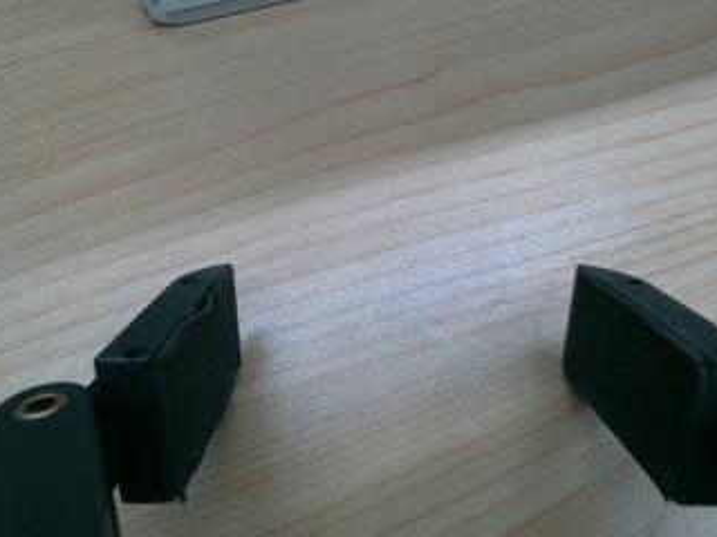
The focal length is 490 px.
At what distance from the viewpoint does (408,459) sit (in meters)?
0.095

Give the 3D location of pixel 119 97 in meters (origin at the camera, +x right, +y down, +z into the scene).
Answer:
(-0.072, -0.052, 0.145)

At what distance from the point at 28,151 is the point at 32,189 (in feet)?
0.048

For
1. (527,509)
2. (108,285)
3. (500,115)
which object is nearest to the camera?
(527,509)

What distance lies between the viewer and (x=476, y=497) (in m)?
0.092

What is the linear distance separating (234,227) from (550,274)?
0.078 m

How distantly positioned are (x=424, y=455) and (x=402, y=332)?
0.026m

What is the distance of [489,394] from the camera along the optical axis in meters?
0.102

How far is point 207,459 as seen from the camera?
0.312 feet

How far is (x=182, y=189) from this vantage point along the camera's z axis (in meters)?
0.128

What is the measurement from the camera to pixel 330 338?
0.108 metres

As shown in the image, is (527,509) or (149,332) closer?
(149,332)

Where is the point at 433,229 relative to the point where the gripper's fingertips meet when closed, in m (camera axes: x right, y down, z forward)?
(0.010, -0.017, 0.009)

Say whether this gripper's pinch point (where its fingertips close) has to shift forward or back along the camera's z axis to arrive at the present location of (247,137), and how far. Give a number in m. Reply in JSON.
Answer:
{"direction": "forward", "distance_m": 0.024}

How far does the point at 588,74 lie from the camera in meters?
0.150

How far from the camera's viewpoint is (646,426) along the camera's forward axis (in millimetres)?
71

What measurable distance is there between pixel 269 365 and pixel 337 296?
0.072ft

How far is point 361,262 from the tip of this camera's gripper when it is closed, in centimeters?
1.2

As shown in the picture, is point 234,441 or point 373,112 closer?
point 234,441

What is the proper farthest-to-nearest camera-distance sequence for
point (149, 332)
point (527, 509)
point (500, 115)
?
point (500, 115)
point (527, 509)
point (149, 332)

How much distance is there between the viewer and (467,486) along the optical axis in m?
0.093

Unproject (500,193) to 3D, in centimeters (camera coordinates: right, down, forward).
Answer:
(3.7, -2.0, 12.8)

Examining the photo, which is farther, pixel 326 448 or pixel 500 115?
pixel 500 115

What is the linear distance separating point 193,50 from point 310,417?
0.406ft

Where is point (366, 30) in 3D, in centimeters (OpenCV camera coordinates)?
(0.3, -7.9, 16.1)

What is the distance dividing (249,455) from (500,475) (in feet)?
0.161

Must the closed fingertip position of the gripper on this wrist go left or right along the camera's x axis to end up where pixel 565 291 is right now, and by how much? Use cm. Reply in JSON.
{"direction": "right", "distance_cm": 4.0}
